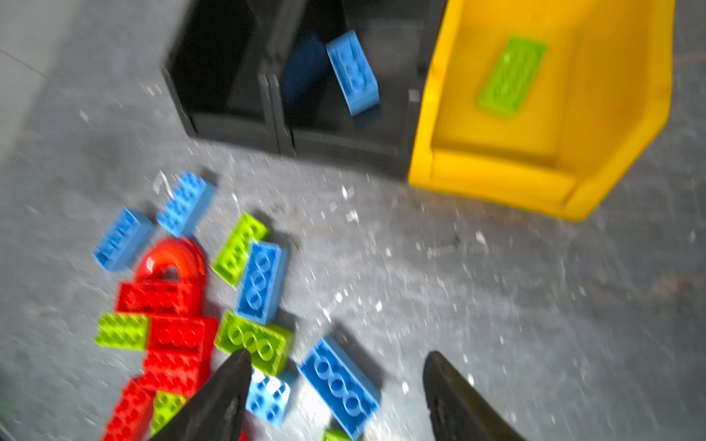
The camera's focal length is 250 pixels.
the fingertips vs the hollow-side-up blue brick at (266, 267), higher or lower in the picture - lower
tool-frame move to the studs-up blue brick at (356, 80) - right 0.8 inches, up 3.7 inches and forward 8.2 inches
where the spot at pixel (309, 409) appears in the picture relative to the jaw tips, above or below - below
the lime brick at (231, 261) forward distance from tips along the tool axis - 6.0 inches
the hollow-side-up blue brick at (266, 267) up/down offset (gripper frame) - down 2.1 inches
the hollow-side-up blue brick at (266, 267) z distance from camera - 9.2 inches
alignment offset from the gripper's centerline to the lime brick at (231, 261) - left 4.3 inches and down 2.5 inches
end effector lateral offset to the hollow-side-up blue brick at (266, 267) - left 2.6 inches
